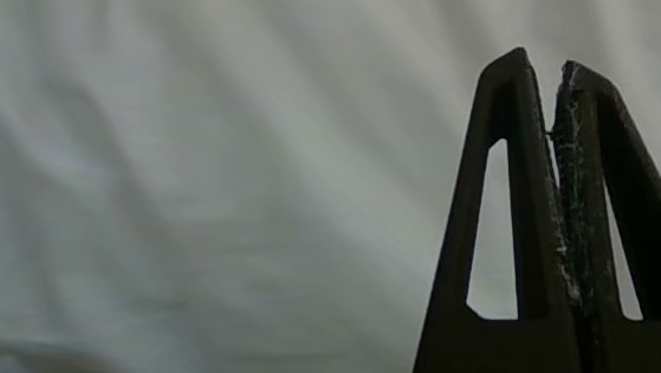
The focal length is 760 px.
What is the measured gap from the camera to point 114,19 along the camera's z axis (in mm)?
402

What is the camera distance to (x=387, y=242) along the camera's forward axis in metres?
0.352

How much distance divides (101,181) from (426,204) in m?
0.159

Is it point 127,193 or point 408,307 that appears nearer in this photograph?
point 408,307

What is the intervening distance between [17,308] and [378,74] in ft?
0.719

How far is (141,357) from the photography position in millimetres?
429

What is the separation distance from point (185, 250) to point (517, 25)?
0.191m

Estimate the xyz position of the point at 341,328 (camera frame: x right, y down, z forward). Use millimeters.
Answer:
(7, 66, 371)

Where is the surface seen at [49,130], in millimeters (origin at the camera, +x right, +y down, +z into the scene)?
(-133, -28, 408)

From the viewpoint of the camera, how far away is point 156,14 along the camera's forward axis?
0.395 m

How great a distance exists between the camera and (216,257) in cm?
38.1

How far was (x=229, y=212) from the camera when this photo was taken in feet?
1.223

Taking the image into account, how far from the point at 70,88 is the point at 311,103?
0.122 m

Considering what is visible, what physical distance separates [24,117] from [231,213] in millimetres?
119

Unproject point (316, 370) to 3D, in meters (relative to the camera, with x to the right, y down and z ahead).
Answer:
(-0.005, 0.090, 0.397)

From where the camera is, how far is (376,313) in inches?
14.15

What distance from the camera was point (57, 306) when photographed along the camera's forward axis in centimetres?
42.6

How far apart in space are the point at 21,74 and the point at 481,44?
0.228 m

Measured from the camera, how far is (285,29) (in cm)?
37.8
